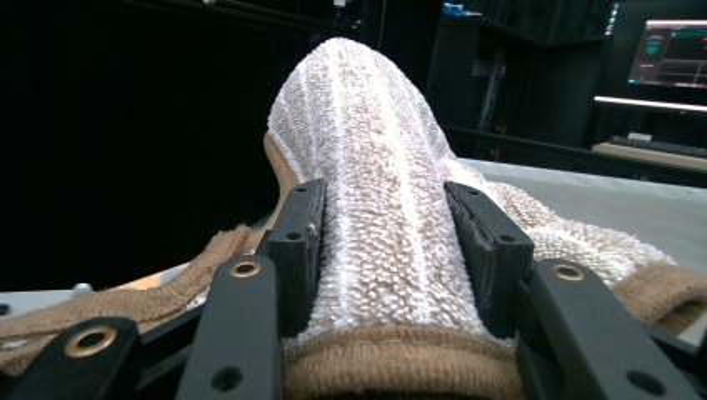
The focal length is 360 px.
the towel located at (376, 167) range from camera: 3.9 inches.
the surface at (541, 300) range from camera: 2.5 inches.
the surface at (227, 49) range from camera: 43.1 inches.
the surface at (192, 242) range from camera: 47.1 inches.
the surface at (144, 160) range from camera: 39.4 inches.
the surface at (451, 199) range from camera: 3.8 inches.
